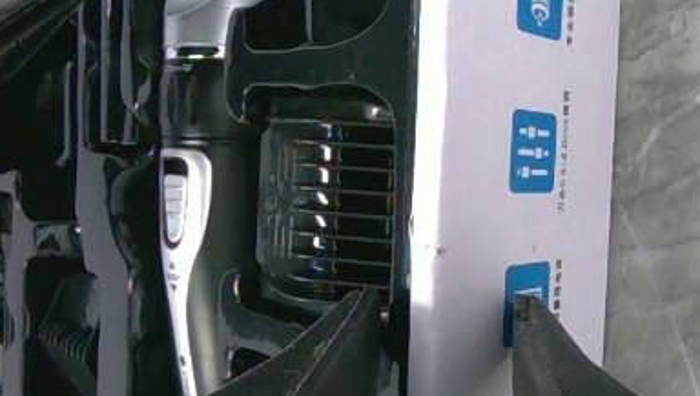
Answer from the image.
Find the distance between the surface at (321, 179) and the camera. 6.7 inches
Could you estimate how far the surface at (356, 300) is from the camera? 5.5 inches
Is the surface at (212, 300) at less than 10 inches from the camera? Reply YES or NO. YES
